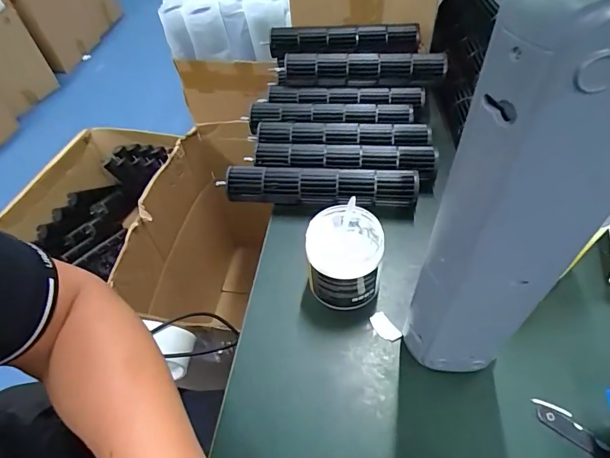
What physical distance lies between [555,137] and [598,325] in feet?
1.002

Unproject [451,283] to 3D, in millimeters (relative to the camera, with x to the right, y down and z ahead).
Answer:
(96, 36, 260)

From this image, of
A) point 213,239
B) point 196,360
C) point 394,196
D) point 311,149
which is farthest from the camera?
point 213,239

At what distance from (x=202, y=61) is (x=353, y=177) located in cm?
90.7

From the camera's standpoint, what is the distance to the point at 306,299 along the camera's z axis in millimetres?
420

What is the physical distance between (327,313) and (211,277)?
94.9 centimetres

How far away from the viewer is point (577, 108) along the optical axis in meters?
0.148

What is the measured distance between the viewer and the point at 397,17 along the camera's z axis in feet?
2.187

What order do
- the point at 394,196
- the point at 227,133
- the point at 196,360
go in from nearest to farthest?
the point at 394,196 → the point at 196,360 → the point at 227,133

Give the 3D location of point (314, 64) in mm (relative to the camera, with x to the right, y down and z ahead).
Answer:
(14, -239, 576)

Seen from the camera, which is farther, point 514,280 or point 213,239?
point 213,239

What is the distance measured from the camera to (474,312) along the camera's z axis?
269 mm

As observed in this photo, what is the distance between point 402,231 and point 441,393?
18.0 centimetres

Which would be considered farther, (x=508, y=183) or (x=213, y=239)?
(x=213, y=239)

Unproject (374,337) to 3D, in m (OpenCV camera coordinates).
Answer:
(0.067, 0.105, 0.384)

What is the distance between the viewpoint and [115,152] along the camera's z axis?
4.713 ft

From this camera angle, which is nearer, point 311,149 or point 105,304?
point 105,304

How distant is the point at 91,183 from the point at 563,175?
5.215 ft

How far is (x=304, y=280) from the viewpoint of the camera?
0.429 meters

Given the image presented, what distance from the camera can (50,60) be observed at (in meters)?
2.295

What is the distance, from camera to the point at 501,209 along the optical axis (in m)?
0.202

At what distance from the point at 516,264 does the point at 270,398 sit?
9.65 inches

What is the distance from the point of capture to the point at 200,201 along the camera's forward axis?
1208mm
